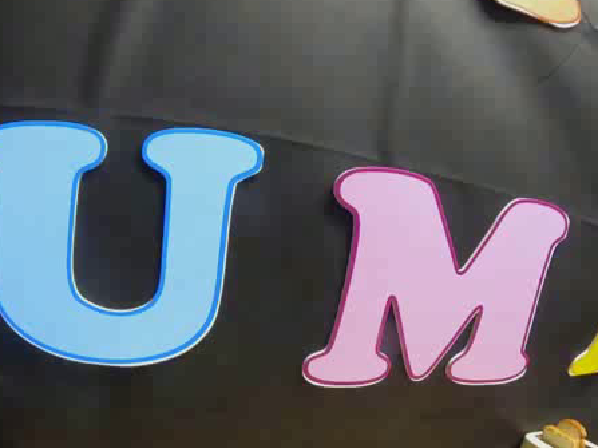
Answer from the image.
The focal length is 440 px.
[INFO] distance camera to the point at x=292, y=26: 48 cm
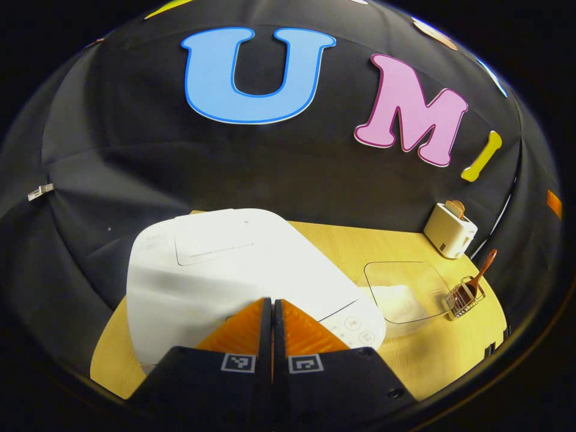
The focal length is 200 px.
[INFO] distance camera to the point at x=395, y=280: 44 cm
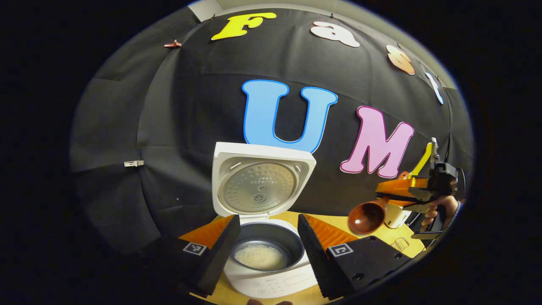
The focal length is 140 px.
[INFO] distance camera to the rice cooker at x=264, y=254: 32 cm
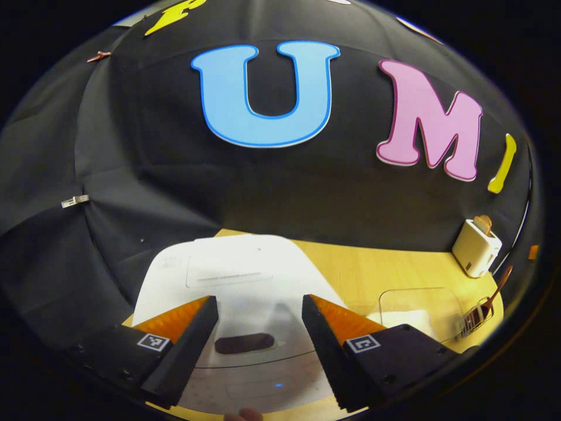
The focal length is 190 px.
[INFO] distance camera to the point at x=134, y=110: 34 cm
